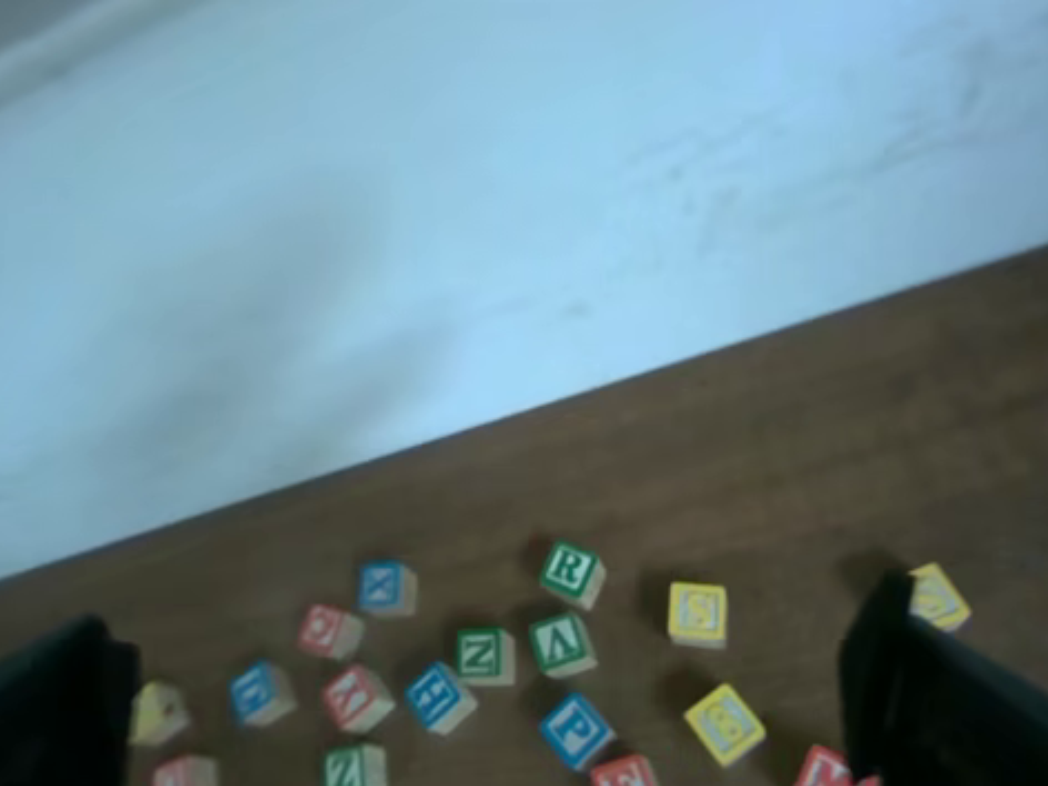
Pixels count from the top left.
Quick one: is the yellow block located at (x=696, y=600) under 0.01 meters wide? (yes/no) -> No
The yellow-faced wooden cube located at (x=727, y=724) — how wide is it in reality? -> 0.030 meters
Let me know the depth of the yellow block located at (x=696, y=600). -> 0.424 meters
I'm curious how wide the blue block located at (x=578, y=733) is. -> 0.032 meters
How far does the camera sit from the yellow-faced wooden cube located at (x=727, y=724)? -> 0.390 meters
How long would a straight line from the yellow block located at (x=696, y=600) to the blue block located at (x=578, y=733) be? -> 0.103 meters
